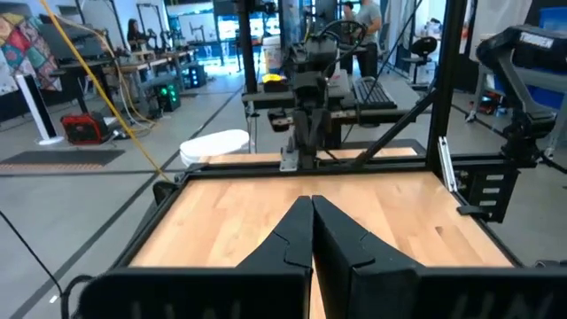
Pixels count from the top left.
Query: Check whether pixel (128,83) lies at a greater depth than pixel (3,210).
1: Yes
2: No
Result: 1
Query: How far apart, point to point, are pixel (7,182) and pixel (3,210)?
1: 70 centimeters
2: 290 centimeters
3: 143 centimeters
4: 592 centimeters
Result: 1
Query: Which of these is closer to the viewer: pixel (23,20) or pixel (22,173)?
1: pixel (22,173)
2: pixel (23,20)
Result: 1
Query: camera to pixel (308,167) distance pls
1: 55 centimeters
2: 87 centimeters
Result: 2
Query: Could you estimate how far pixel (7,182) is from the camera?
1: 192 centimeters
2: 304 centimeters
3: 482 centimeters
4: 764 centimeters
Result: 2
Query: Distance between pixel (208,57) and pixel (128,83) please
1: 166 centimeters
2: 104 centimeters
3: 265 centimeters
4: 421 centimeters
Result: 1
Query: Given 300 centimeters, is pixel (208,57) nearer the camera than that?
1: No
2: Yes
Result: 1
